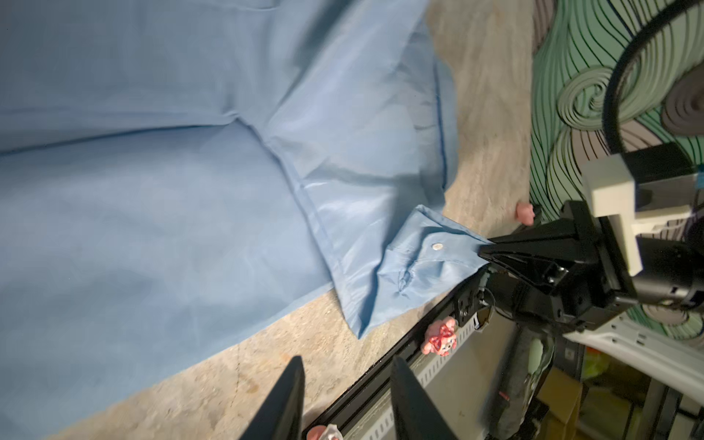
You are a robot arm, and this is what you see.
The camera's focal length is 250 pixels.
Find the depth of pixel (151, 277). A rough figure will do.

~0.17 metres

how far is pixel (222, 129) from pixel (178, 134) in real life
A rough figure will do.

~0.03 metres

Does this frame include the buttoned cuff? True or false?

true

